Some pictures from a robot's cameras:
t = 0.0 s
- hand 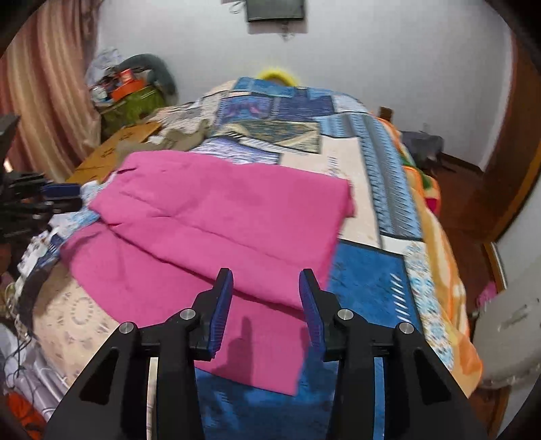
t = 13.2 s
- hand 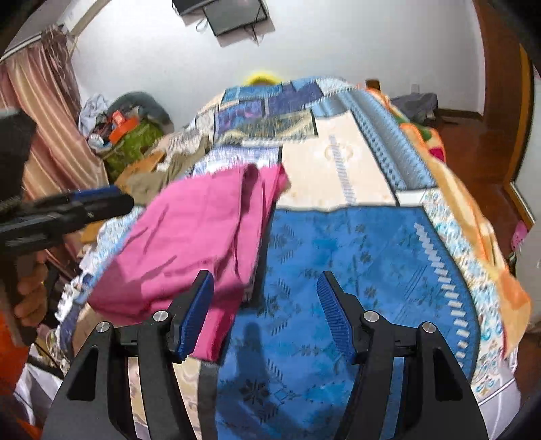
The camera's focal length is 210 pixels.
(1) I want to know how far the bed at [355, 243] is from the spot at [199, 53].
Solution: 171.0 cm
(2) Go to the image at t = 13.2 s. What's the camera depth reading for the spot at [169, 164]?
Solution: 65.7 cm
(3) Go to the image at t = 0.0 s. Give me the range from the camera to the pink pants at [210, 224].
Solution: 22.2 cm
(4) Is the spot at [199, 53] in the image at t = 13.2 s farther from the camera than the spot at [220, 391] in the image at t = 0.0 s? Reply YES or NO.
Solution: YES
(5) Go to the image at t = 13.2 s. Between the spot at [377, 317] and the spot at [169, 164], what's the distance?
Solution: 74.3 cm
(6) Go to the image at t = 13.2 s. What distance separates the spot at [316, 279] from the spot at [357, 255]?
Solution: 5.2 cm
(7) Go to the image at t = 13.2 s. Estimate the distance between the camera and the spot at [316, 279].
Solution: 18.6 cm
